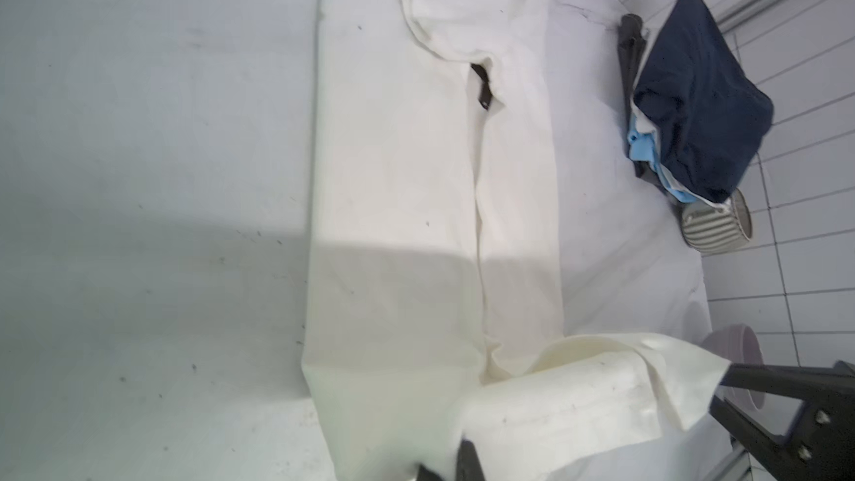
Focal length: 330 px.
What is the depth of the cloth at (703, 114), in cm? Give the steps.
True size ≈ 20.1 cm
Edges: (654, 41), (743, 173)
Size in the image = sqrt((743 - 654)^2 + (173 - 41)^2) = 159 px
Depth = focal length * true size / size in the image = 330 * 20.1 / 159 = 41.7 cm
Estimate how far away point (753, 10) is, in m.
0.594
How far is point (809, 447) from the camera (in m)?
0.172
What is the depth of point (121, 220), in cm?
14.4
